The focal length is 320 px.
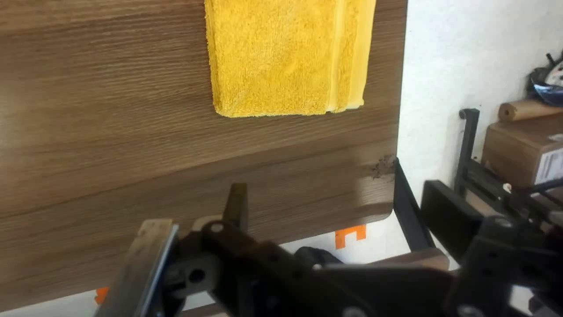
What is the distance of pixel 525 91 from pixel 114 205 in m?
1.621

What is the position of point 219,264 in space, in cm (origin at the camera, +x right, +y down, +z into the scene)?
(-2.0, 3.5, 10.7)

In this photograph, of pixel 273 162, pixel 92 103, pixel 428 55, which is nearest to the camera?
pixel 92 103

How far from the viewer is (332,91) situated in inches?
15.27

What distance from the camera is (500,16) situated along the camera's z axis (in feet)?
3.917

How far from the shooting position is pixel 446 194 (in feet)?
0.464

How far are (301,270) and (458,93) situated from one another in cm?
144.4

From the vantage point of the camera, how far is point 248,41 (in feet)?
1.122

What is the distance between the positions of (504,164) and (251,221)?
1.329 m

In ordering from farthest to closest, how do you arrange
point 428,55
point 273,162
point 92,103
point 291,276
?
1. point 428,55
2. point 273,162
3. point 92,103
4. point 291,276

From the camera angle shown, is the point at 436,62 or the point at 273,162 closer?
the point at 273,162

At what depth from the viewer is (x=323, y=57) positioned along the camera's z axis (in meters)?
0.365

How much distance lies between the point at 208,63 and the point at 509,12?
132.6cm

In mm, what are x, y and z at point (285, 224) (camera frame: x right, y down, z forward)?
(6, 95, 471)

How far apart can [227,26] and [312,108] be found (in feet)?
0.443

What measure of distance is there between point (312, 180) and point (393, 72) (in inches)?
6.78

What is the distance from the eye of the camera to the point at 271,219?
46.1 centimetres

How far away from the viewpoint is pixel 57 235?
404mm

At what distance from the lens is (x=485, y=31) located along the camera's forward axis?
120.7cm

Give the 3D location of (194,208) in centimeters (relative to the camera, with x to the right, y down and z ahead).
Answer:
(-11.5, 6.6, 42.7)

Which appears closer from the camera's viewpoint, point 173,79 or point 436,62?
point 173,79

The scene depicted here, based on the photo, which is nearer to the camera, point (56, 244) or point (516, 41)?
point (56, 244)

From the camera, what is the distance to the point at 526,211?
1.202m
